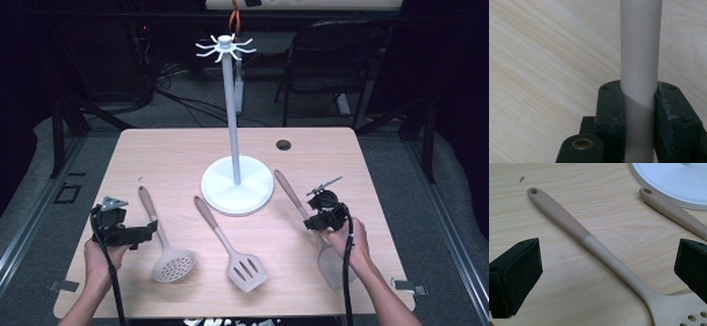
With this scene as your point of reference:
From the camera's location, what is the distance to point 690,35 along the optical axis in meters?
0.138

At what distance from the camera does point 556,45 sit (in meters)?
0.147

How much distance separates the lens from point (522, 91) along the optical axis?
14.6 centimetres

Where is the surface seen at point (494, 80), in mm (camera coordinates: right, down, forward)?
(-57, -1, 149)

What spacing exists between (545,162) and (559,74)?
1.85 inches

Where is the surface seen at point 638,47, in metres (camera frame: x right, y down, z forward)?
(0.011, -0.009, 0.073)

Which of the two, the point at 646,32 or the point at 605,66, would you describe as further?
the point at 605,66

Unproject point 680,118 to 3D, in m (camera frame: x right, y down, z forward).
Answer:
(0.024, 0.011, 0.073)

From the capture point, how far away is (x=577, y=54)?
145mm

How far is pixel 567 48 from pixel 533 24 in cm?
2.5

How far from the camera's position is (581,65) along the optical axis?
0.471 ft

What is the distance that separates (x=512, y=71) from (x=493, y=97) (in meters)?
0.017

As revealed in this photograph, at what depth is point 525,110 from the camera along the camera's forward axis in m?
0.143

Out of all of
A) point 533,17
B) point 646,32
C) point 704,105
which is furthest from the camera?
point 533,17

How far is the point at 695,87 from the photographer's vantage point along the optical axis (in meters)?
0.133

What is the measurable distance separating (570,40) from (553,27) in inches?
0.50

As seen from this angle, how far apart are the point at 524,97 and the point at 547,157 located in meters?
0.035

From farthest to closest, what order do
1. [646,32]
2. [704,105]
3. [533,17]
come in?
1. [533,17]
2. [704,105]
3. [646,32]

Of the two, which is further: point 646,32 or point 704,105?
point 704,105

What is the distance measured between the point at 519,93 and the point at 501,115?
15mm

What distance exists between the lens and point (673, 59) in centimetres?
13.7

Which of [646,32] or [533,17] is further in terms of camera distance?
[533,17]

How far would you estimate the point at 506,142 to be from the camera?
0.142 meters
